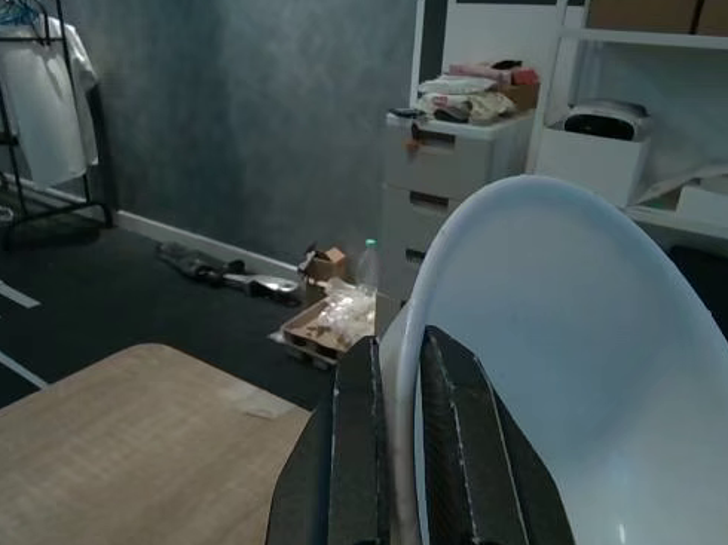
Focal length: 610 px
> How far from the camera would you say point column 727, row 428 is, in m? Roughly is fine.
From the viewpoint of this photo, point column 727, row 428 is 0.17 meters away.
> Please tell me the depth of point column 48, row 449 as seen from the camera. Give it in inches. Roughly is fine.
Point column 48, row 449 appears at a camera distance of 15 inches.
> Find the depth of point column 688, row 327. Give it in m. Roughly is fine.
The camera is separated from point column 688, row 327 by 0.17 meters.
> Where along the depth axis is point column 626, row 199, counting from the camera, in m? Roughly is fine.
The z-distance from the camera to point column 626, row 199 is 1.26 meters.
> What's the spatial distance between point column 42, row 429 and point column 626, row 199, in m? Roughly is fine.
Taking depth into account, point column 42, row 429 and point column 626, row 199 are 1.17 meters apart.
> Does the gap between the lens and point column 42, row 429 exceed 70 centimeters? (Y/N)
N.
